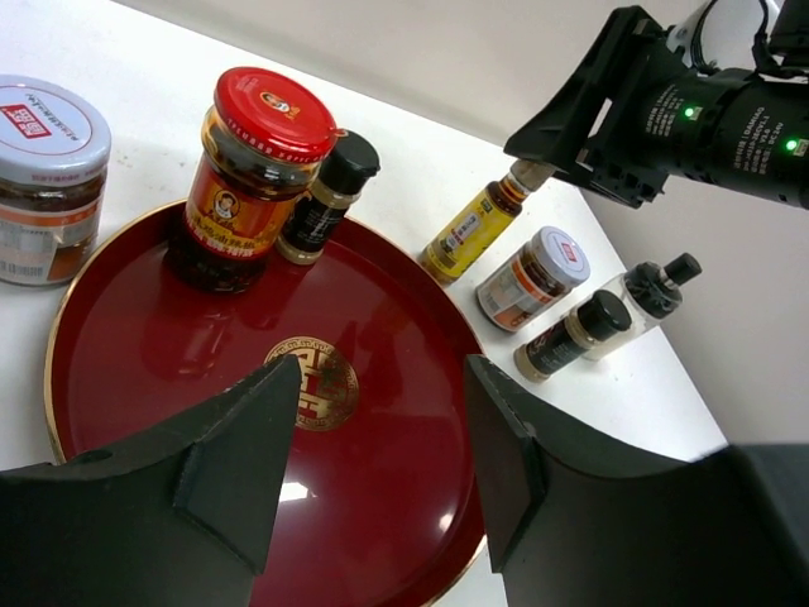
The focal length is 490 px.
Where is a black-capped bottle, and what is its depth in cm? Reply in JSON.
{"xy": [352, 163], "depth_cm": 31.8}
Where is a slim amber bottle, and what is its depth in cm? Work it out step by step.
Pixel: (493, 209)
Opposite edges: (471, 201), (502, 232)
Size in the image = sqrt((502 - 471)^2 + (232 - 201)^2) = 44 px
True size ≈ 3.8 cm
Distance = focal length * true size / size in the image = 490 * 3.8 / 44 = 42.3 cm
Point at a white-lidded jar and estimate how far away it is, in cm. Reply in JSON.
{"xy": [54, 135], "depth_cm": 22.7}
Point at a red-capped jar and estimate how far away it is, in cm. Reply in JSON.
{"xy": [268, 132], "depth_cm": 23.8}
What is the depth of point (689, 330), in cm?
71.6
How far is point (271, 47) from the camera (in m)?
0.55
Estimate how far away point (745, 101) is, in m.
0.25
